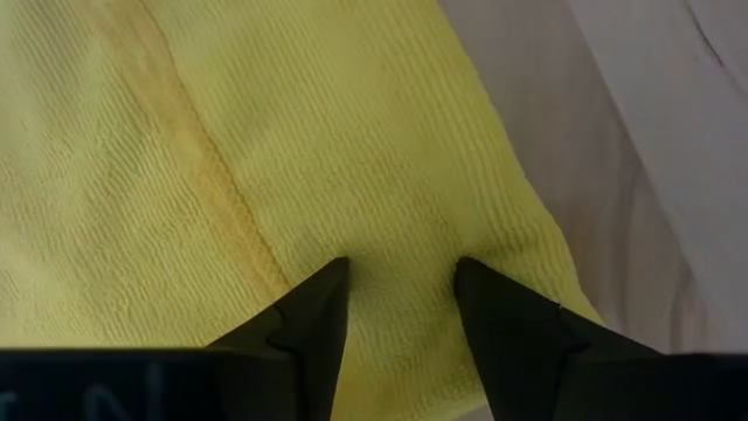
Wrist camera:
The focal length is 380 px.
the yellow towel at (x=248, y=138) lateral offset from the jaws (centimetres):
left: 4.9
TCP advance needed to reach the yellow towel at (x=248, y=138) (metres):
0.019
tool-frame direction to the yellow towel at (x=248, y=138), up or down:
up
